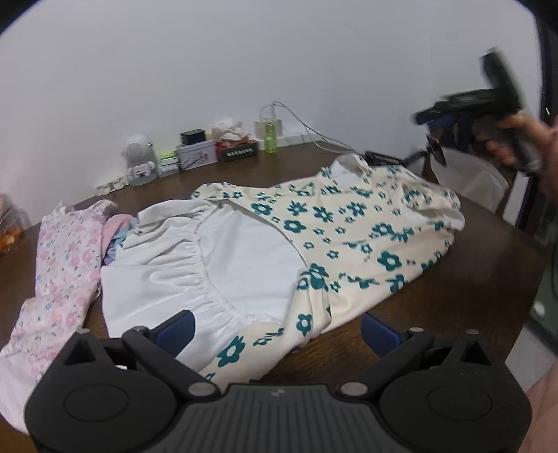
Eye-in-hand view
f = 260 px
the point at (x=209, y=332) observed depth (mm) ... 218
the point at (x=310, y=344) observed depth (mm) ... 223
the point at (x=381, y=81) observed depth (mm) ... 825
the point at (x=315, y=60) observed depth (mm) ... 683
the point at (x=163, y=265) observed depth (mm) ... 296
the point at (x=279, y=375) observed depth (mm) ... 196
camera range to the point at (x=414, y=271) (mm) ... 266
distance between the point at (x=279, y=375) and the point at (x=209, y=332) (mm) ... 72
